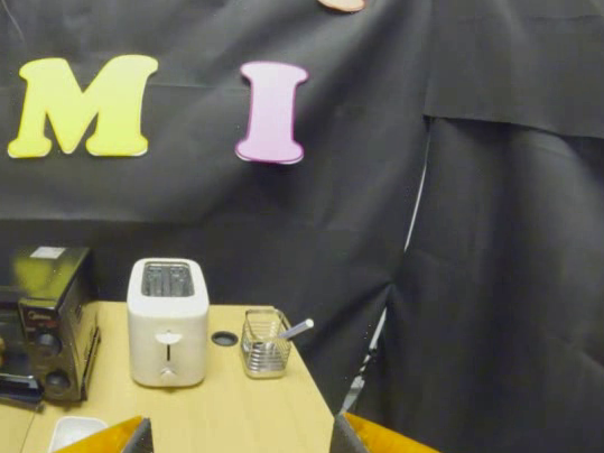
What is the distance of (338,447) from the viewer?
0.115m

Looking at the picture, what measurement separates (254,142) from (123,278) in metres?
0.498

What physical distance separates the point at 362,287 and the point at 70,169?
0.872m

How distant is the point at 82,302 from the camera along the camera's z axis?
1.610 ft

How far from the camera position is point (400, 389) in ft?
3.101

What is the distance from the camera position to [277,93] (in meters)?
0.838

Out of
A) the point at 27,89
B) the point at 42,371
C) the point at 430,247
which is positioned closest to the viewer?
the point at 42,371

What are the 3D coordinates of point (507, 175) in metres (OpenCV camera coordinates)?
(0.460, -0.146, 0.698)

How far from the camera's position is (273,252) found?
93.2 centimetres

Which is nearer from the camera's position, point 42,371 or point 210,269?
point 42,371

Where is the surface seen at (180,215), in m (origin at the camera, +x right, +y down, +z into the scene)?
(-0.286, -0.034, 0.826)

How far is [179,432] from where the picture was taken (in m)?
0.415

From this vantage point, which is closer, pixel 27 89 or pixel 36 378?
pixel 36 378

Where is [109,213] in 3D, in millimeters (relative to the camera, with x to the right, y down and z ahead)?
(-447, -48, 759)

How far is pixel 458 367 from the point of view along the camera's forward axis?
75.8 centimetres

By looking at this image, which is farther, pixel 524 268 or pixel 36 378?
pixel 524 268

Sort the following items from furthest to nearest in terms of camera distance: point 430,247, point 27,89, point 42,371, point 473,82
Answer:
point 430,247, point 473,82, point 27,89, point 42,371

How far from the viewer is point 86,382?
44.0cm

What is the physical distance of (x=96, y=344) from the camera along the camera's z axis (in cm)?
55.2

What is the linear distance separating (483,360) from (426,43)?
970mm

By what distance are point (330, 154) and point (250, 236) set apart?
1.046ft

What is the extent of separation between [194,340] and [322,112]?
689 mm

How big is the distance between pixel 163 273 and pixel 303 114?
1.808 ft
